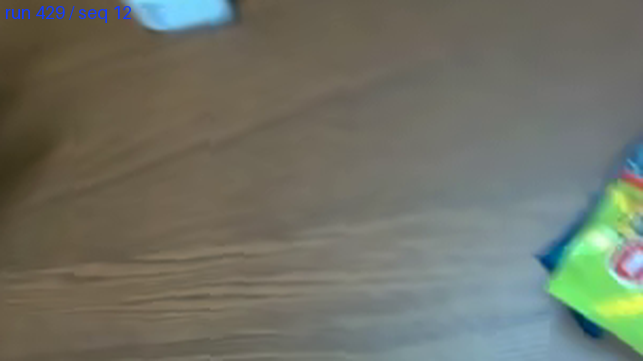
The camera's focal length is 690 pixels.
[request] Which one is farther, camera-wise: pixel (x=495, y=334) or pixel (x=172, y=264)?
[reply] pixel (x=172, y=264)
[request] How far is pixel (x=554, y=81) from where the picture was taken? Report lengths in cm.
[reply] 50.8
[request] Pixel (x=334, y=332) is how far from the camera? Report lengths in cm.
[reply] 49.2
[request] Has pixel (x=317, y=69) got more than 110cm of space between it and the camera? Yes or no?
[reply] no
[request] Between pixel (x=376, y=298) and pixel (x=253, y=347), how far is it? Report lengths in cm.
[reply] 9.6
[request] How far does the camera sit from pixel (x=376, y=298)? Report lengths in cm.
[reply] 49.1
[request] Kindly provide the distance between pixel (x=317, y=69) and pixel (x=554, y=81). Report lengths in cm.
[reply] 17.8
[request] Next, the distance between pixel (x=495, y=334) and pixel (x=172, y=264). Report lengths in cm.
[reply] 24.5
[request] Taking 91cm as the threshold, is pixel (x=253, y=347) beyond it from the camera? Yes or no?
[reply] no
